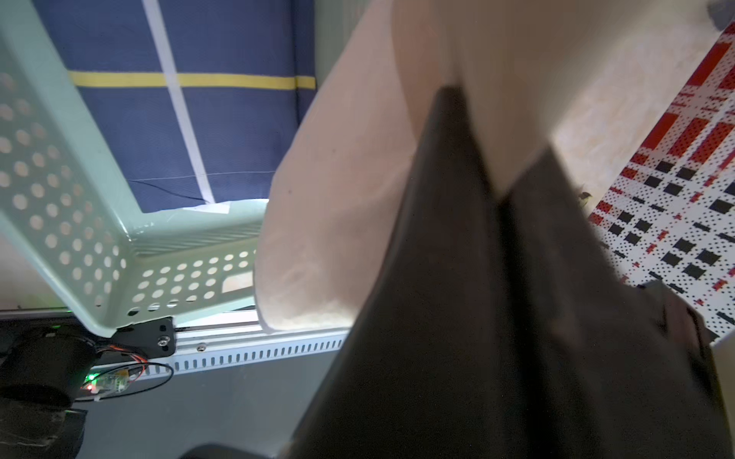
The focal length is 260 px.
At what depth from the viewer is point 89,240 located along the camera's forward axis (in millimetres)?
248

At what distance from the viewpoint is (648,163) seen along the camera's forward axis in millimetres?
521

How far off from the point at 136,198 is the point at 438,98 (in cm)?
33.5

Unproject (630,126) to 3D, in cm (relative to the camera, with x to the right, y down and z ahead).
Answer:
(48.3, -16.9, 46.8)

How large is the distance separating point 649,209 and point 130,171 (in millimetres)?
861

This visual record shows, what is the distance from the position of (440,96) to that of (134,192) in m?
0.334

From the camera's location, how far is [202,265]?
30.5cm

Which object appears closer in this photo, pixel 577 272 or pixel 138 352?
pixel 577 272

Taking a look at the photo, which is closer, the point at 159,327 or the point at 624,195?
the point at 159,327

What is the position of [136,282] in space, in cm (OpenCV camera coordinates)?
(-25.6, 6.0, 28.5)

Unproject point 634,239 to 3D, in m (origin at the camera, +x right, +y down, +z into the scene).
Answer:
(0.565, 0.029, 0.539)

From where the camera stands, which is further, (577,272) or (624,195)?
(624,195)

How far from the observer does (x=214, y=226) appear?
0.322m

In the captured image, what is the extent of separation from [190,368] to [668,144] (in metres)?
0.920

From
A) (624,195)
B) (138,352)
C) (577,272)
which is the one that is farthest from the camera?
(624,195)

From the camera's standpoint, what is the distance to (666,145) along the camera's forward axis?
49.8cm

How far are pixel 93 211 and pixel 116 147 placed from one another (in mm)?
63

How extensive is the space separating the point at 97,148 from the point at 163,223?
89mm

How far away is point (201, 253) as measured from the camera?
12.32 inches

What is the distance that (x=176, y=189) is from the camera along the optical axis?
0.286m

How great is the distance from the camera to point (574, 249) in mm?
60

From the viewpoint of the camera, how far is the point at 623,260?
553mm

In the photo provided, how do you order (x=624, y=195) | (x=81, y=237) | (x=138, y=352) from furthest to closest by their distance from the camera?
(x=624, y=195), (x=138, y=352), (x=81, y=237)
